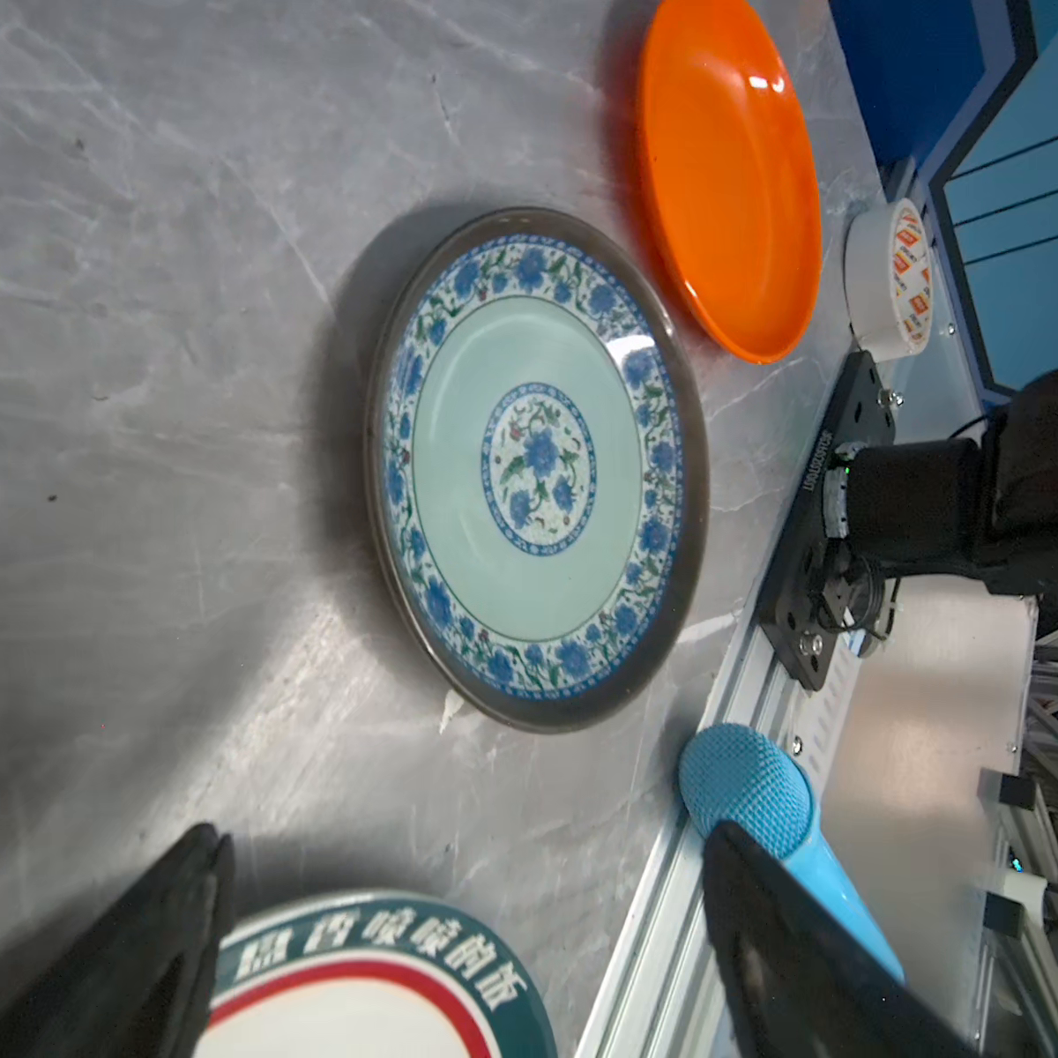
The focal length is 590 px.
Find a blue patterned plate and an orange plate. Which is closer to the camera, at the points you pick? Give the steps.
Blue patterned plate: at (537, 424), depth ≈ 20.2 cm
Orange plate: at (726, 145), depth ≈ 27.9 cm
Depths: 20.2 < 27.9
Closer: blue patterned plate
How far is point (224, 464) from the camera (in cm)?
14.0
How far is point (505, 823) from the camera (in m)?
0.191
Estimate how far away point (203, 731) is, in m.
0.135
